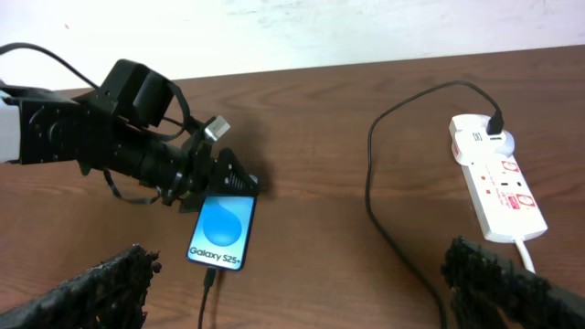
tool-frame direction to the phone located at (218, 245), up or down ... Down
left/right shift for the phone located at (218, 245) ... Left: 10.2 centimeters
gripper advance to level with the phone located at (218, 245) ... 25.5 centimeters
